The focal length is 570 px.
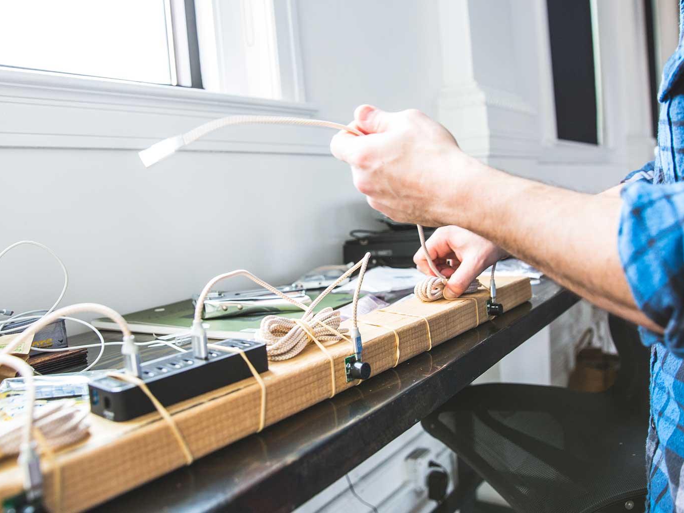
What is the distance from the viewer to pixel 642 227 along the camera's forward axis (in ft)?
1.27

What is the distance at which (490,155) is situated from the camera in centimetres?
179

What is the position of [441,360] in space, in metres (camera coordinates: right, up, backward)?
(0.11, -0.11, -0.63)

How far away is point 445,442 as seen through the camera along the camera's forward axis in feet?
3.02

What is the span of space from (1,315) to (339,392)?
0.63 metres

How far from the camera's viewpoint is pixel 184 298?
1.15m

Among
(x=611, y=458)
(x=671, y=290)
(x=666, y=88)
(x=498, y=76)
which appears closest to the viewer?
(x=671, y=290)

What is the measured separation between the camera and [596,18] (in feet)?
10.8

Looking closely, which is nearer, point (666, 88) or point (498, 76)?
point (666, 88)

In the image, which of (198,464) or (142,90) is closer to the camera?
(198,464)

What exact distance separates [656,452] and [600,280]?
29 cm

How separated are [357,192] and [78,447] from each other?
4.20ft

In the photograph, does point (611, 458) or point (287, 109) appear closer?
point (611, 458)

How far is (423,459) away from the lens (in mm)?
1639

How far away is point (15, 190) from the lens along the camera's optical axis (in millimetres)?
895

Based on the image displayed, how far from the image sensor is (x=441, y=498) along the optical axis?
5.47 feet

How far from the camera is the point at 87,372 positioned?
0.60 meters

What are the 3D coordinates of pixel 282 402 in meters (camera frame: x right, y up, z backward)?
(-0.05, -0.12, -0.47)

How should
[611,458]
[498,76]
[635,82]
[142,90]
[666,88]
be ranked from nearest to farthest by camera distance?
[666,88] → [611,458] → [142,90] → [498,76] → [635,82]

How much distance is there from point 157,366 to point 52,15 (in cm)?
99

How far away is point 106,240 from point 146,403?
70cm

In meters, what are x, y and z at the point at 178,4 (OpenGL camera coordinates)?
(-0.38, 0.58, -1.30)

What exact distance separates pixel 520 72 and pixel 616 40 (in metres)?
1.68
